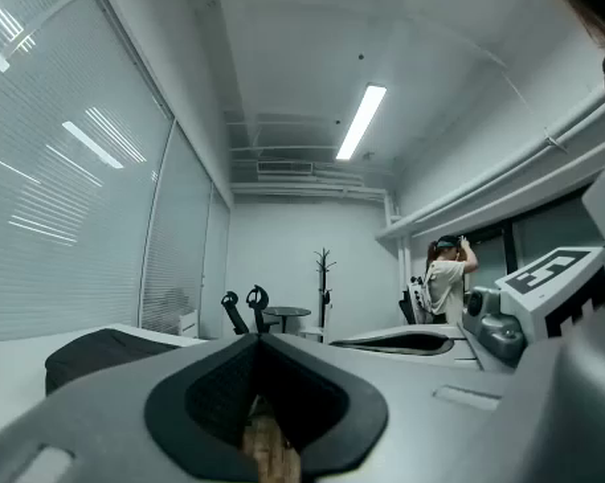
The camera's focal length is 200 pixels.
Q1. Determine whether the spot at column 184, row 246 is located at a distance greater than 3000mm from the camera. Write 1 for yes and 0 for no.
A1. 0

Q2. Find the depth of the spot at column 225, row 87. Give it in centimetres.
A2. ~209cm

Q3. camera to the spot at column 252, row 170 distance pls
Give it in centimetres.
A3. ~341cm

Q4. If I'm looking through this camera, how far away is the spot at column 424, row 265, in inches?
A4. ~129in

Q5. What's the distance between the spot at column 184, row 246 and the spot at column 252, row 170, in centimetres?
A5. ~229cm

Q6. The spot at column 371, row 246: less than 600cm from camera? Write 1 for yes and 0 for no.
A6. 1

